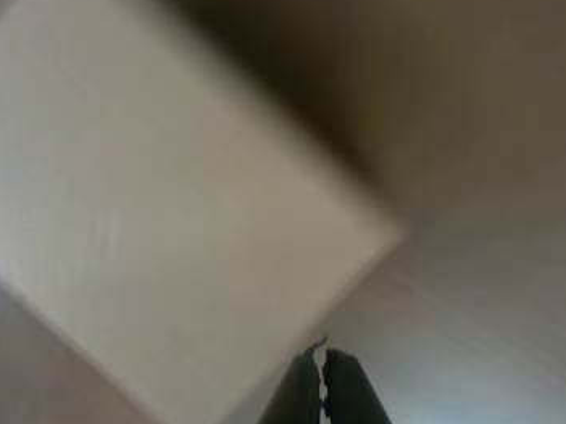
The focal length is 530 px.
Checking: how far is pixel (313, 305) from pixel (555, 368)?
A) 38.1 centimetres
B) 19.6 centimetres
B
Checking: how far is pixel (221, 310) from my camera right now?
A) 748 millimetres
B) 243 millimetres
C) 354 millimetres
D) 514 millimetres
B
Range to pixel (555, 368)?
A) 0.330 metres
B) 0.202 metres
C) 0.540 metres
A
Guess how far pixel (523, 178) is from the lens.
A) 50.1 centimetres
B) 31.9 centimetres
B
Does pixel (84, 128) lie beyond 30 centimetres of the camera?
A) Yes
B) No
B
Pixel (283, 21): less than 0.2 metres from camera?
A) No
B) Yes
A
